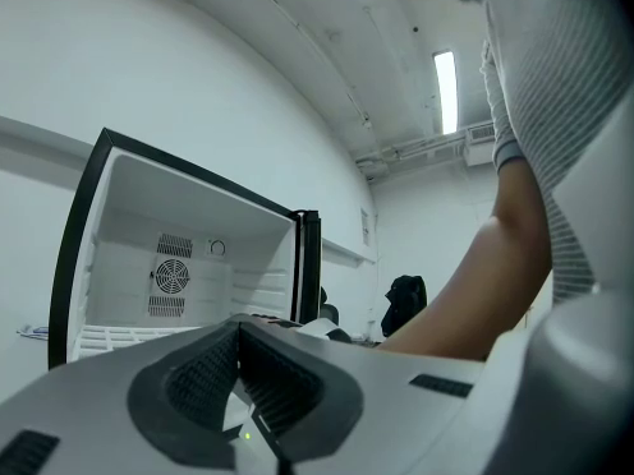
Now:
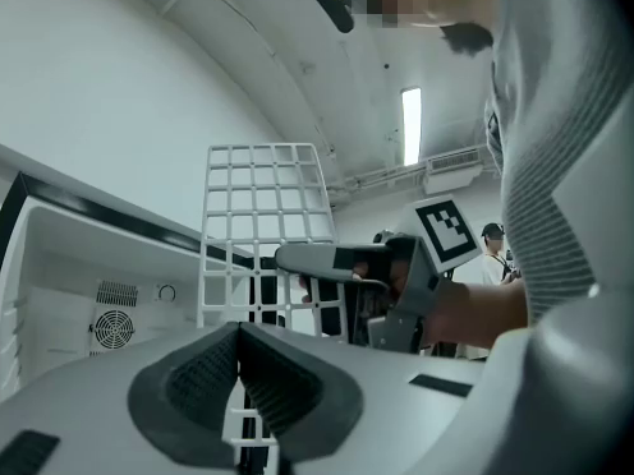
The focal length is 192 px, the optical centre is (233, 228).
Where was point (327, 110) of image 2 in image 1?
[359, 78]
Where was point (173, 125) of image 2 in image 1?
[207, 103]
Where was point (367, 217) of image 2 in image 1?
[407, 190]
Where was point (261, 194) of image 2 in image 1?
[299, 167]
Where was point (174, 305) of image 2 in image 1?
[224, 259]
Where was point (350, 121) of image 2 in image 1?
[384, 89]
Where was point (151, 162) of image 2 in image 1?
[190, 139]
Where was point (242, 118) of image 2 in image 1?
[272, 91]
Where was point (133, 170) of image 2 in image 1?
[175, 146]
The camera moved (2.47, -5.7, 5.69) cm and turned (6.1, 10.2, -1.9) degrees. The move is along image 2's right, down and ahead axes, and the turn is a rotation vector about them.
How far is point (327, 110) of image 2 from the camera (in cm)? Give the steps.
Match in image 1: (359, 78)
Lens distortion: too large to triangulate
Depth by eye ≈ 212.3 cm
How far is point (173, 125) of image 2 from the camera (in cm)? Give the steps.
Match in image 1: (207, 103)
Lens distortion: too large to triangulate
Depth by eye ≈ 102.3 cm
